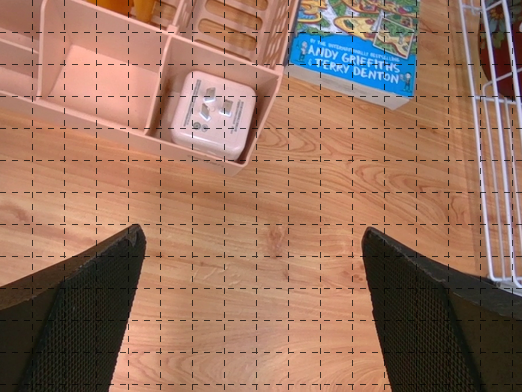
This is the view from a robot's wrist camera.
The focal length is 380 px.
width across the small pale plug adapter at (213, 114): 56 millimeters
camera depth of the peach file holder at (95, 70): 303 millimeters
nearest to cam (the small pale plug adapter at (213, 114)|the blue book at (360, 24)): The small pale plug adapter
